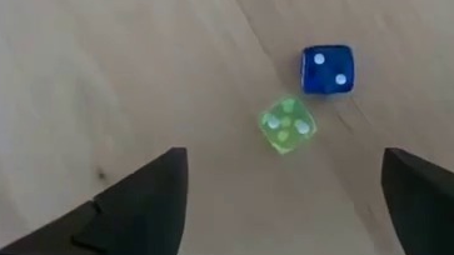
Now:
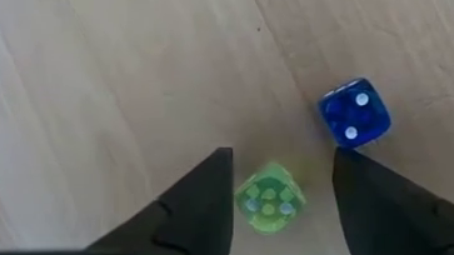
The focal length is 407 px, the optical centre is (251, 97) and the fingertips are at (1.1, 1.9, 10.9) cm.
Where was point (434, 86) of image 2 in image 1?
[369, 25]
